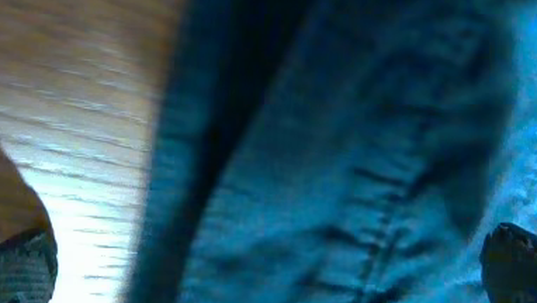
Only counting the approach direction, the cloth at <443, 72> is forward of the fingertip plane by 57 millimeters.
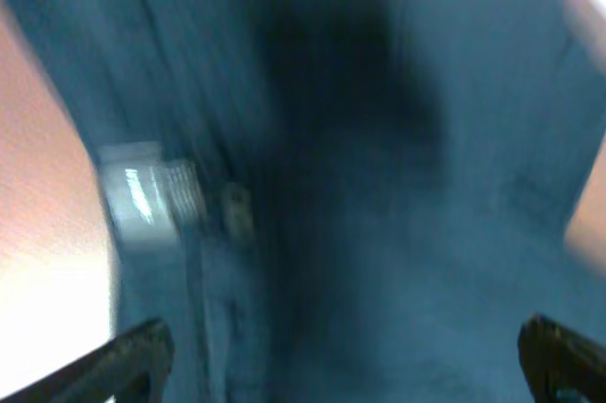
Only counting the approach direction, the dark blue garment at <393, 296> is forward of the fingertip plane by 124 millimeters.
